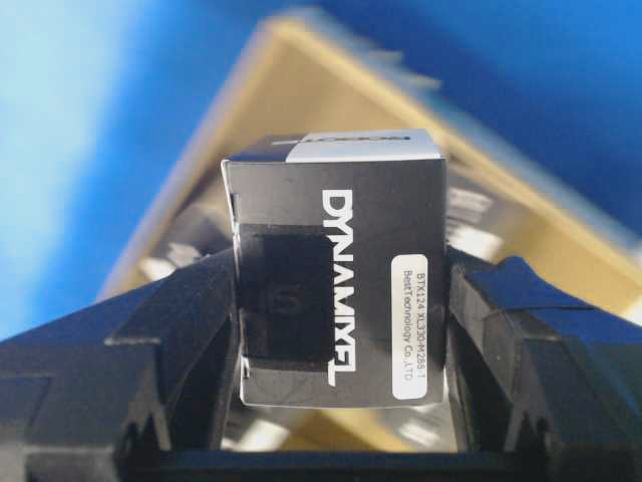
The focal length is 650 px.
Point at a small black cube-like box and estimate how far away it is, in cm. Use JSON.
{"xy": [337, 213], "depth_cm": 13.4}
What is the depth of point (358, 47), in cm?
31.9
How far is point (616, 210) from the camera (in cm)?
35.5
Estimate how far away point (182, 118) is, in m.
0.35
